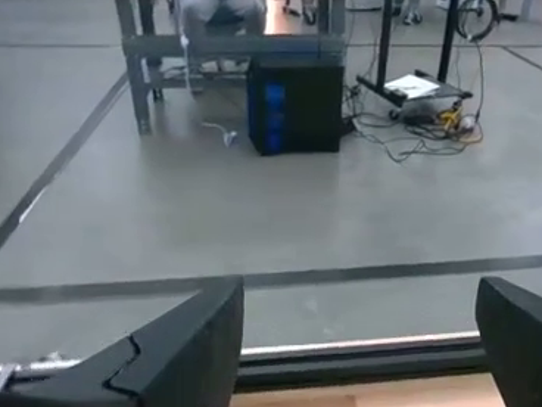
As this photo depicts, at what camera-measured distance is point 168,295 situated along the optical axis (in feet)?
5.56

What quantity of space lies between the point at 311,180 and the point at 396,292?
0.89 meters

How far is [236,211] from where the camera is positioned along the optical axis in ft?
7.10

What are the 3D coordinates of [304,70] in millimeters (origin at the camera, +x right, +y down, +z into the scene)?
(175, -681, 2450)

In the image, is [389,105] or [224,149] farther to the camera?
[389,105]

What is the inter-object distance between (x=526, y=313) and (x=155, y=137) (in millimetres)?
2894

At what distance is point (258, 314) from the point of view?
5.244ft

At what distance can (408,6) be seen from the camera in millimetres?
4660

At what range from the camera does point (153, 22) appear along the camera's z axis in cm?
271.3

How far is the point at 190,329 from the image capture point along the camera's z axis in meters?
0.08

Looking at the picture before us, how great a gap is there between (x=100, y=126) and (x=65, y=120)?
0.27 m

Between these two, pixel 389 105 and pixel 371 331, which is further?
pixel 389 105

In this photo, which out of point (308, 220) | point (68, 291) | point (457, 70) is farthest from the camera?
point (457, 70)

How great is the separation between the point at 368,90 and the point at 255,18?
113.5cm

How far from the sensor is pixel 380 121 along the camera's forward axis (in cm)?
306.5

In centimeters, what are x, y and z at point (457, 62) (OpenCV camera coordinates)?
(159.6, -120.5, 395.6)

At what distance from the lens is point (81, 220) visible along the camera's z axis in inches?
83.70

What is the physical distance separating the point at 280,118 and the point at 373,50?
6.762ft

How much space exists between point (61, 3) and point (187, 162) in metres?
3.54

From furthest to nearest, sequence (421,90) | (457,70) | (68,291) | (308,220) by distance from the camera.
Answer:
(457,70) → (421,90) → (308,220) → (68,291)

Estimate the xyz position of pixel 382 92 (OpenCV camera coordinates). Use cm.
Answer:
(76.8, -76.4, 323.3)

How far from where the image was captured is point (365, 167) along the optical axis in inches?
99.61

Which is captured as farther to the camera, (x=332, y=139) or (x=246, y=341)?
(x=332, y=139)
